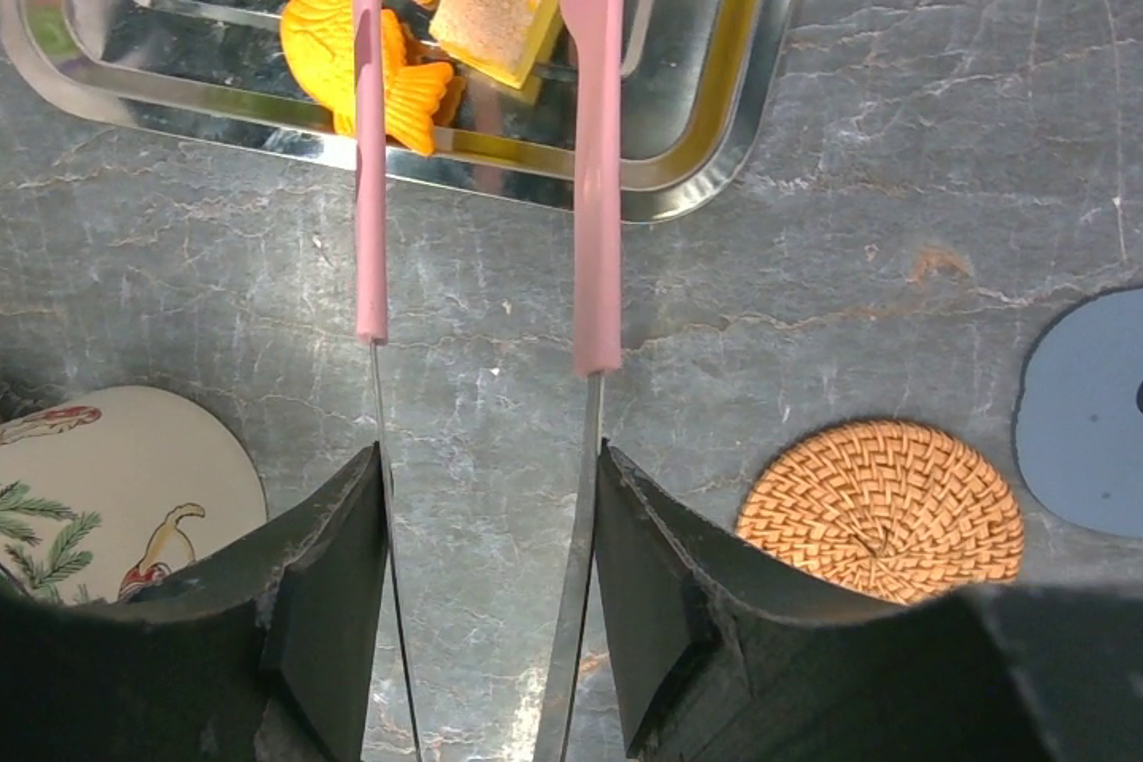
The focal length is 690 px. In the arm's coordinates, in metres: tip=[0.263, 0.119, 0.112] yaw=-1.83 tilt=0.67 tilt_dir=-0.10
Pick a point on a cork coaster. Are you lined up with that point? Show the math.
Cork coaster: at (880, 507)
Where the gripper would land if lowered vertically: (531, 363)
Gap right in the picture ≈ 0.126 m
Gap up in the picture ≈ -0.048 m
Picture right, in the arm's axes = (cos(yaw), sin(yaw)) = (cos(-1.83), sin(-1.83)) = (-0.256, -0.967)
Picture up, in the arm's axes = (-sin(yaw), cos(yaw)) = (0.967, -0.256)
Move = gap right × picture right + gap up × picture up = 0.126 × (-0.256, -0.967) + (-0.048) × (0.967, -0.256) = (-0.079, -0.110) m
New position = tip + move = (0.263, 0.119) + (-0.079, -0.110) = (0.184, 0.009) m
Distance to move = √((-0.079)² + (-0.110)²) = 0.135 m
Lined up (within 0.02 m)? 0.135 ≥ 0.02, so no
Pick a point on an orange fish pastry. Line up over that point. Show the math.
Orange fish pastry: at (426, 75)
Where the gripper would land if lowered vertically: (531, 363)
Gap right in the picture ≈ -0.033 m
Gap up in the picture ≈ 0.096 m
Picture right, in the arm's axes = (cos(yaw), sin(yaw)) = (cos(-1.83), sin(-1.83)) = (-0.256, -0.967)
Picture up, in the arm's axes = (-sin(yaw), cos(yaw)) = (0.967, -0.256)
Move = gap right × picture right + gap up × picture up = -0.033 × (-0.256, -0.967) + 0.096 × (0.967, -0.256) = (0.101, 0.007) m
New position = tip + move = (0.263, 0.119) + (0.101, 0.007) = (0.364, 0.126) m
Distance to move = √(0.101² + 0.007²) = 0.101 m
Lined up before moving (within 0.02 m)? 0.101 ≥ 0.02, so no
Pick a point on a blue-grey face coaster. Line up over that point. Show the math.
Blue-grey face coaster: at (1094, 432)
Where the gripper would land if lowered vertically: (531, 363)
Gap right in the picture ≈ 0.192 m
Gap up in the picture ≈ -0.018 m
Picture right, in the arm's axes = (cos(yaw), sin(yaw)) = (cos(-1.83), sin(-1.83)) = (-0.256, -0.967)
Picture up, in the arm's axes = (-sin(yaw), cos(yaw)) = (0.967, -0.256)
Move = gap right × picture right + gap up × picture up = 0.192 × (-0.256, -0.967) + (-0.018) × (0.967, -0.256) = (-0.067, -0.181) m
New position = tip + move = (0.263, 0.119) + (-0.067, -0.181) = (0.196, -0.062) m
Distance to move = √((-0.067)² + (-0.181)²) = 0.193 m
Lined up before moving (within 0.02 m)? 0.193 ≥ 0.02, so no
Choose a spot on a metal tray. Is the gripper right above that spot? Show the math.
Metal tray: at (169, 67)
Where the gripper would land if lowered vertically: (531, 363)
Gap right in the picture ≈ -0.128 m
Gap up in the picture ≈ 0.104 m
Picture right, in the arm's axes = (cos(yaw), sin(yaw)) = (cos(-1.83), sin(-1.83)) = (-0.256, -0.967)
Picture up, in the arm's axes = (-sin(yaw), cos(yaw)) = (0.967, -0.256)
Move = gap right × picture right + gap up × picture up = -0.128 × (-0.256, -0.967) + 0.104 × (0.967, -0.256) = (0.133, 0.097) m
New position = tip + move = (0.263, 0.119) + (0.133, 0.097) = (0.396, 0.216) m
Distance to move = √(0.133² + 0.097²) = 0.165 m
Lined up (within 0.02 m)? 0.165 ≥ 0.02, so no
